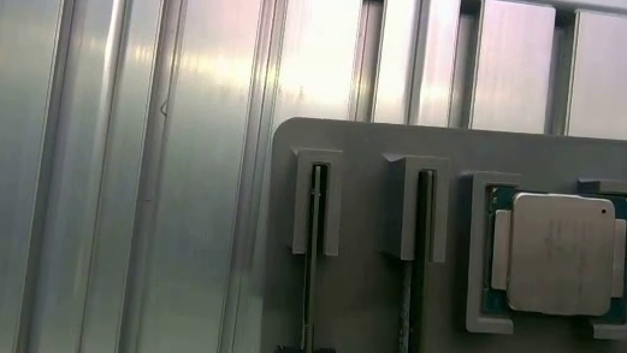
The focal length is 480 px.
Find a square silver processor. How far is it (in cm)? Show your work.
Position in the image: (562, 234)
Endpoints: (558, 313), (565, 195)
Apparent span = sqrt((565 - 558)^2 + (313 - 195)^2) = 118 px
True span ≈ 4.2 cm
Depth = focal length * true span / apparent span = 480 * 4.2 / 118 = 17.1 cm
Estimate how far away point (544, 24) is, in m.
0.193
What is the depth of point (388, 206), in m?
0.177
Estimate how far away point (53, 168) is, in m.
0.187
